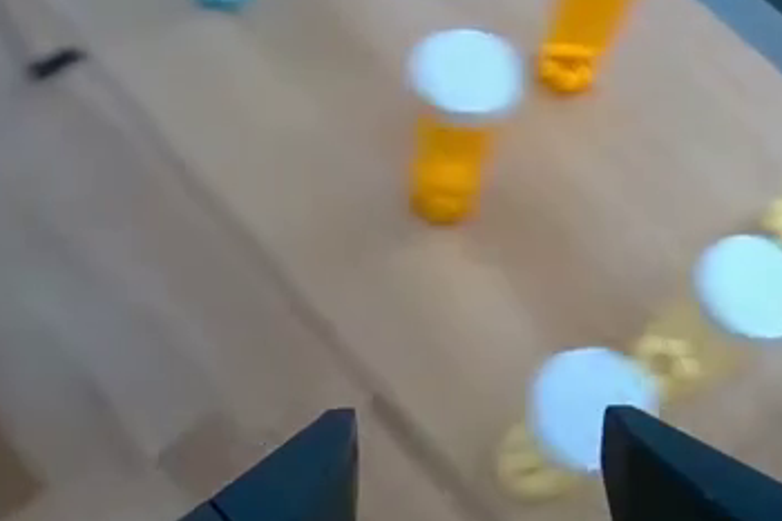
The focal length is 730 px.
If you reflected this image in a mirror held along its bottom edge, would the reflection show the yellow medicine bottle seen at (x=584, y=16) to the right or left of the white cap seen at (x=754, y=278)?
Left.
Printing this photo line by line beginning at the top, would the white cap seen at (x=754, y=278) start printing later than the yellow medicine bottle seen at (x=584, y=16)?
Yes.
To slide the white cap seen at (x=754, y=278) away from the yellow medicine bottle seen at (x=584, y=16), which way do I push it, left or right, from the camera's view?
Right.
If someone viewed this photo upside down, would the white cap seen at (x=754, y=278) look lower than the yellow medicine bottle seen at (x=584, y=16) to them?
No.
